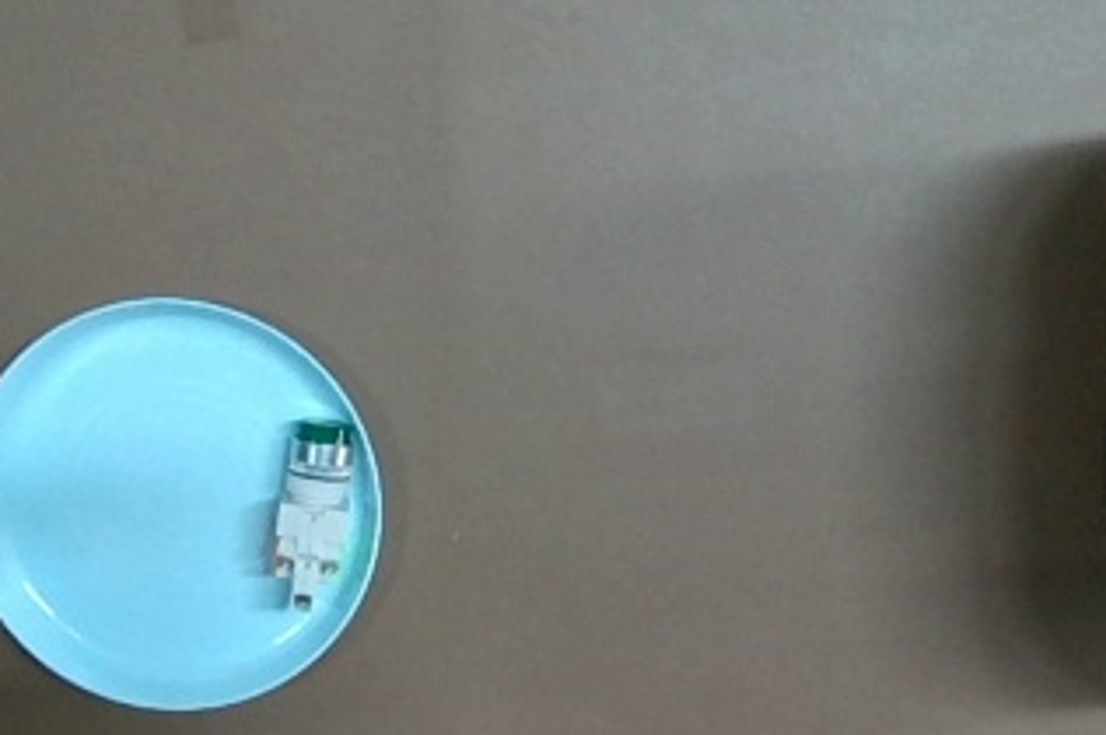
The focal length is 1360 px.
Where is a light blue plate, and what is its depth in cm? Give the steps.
Position in the image: (127, 446)
Opposite edges: (80, 685), (262, 322)
Apparent span = sqrt((262 - 80)^2 + (685 - 322)^2) = 406 px
Physical span ≈ 18.4 cm
Depth = focal length * physical span / apparent span = 1360 * 18.4 / 406 = 61.6 cm
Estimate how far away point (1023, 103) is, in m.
0.575
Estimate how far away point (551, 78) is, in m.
0.574
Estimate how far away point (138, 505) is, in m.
0.608
